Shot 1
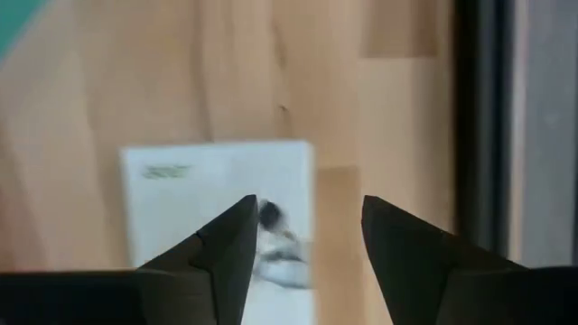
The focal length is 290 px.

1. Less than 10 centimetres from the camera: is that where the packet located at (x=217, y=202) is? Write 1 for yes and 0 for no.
0
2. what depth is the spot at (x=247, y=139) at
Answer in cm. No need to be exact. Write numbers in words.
Fifteen centimetres
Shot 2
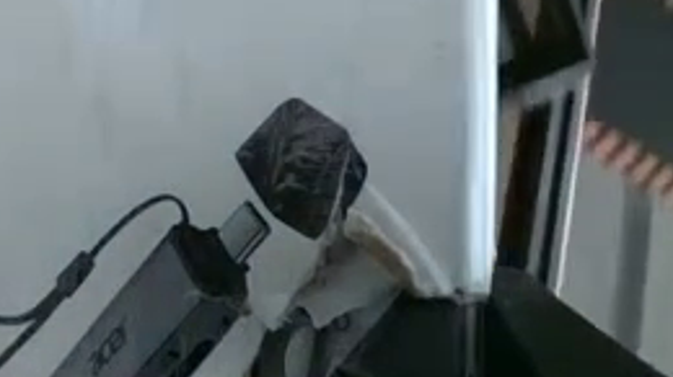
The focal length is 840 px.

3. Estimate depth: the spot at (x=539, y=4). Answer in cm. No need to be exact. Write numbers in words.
Thirty-three centimetres
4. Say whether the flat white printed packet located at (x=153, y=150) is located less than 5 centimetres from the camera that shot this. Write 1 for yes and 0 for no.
0
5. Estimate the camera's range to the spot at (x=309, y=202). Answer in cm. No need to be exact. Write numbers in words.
Ten centimetres
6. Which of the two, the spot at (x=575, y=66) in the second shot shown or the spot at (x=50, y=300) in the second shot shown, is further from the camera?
The spot at (x=575, y=66) in the second shot shown
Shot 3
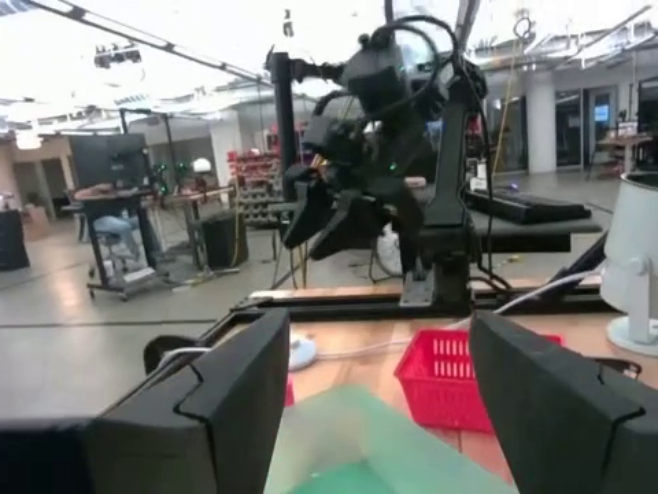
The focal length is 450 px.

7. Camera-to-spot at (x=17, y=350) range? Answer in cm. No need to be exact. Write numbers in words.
Three hundred centimetres
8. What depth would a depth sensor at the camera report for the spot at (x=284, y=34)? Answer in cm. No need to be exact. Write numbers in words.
Four hundred fifty-four centimetres
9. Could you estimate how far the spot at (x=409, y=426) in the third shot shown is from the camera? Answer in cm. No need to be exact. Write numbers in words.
Thirty-two centimetres
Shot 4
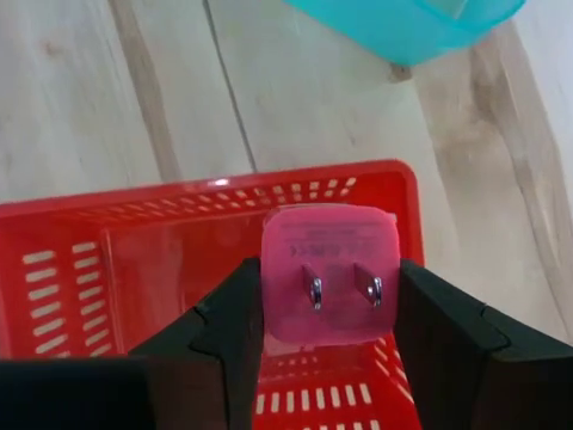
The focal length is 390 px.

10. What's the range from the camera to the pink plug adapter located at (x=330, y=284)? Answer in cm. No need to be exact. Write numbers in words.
Nine centimetres
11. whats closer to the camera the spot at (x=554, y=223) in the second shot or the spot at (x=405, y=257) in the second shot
The spot at (x=405, y=257) in the second shot
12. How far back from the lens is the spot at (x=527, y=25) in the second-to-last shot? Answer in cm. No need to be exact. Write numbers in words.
Four hundred nine centimetres
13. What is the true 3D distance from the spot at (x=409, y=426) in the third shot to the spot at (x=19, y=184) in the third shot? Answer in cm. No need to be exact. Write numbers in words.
Five hundred ninety-one centimetres
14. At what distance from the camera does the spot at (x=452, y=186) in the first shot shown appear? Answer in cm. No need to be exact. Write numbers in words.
Sixteen centimetres
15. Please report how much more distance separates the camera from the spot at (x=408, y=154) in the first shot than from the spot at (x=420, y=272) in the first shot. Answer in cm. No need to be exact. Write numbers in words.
Nine centimetres
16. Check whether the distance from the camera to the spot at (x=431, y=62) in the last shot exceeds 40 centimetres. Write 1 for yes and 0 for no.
0
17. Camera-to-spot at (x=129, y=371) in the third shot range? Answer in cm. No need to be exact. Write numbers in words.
Two hundred fifty-two centimetres
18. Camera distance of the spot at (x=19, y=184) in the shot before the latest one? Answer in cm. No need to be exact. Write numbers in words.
Five hundred centimetres
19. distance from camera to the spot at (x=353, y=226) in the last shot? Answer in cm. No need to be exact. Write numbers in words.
Nine centimetres
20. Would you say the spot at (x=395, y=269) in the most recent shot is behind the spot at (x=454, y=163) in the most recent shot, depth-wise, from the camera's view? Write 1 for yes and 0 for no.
0
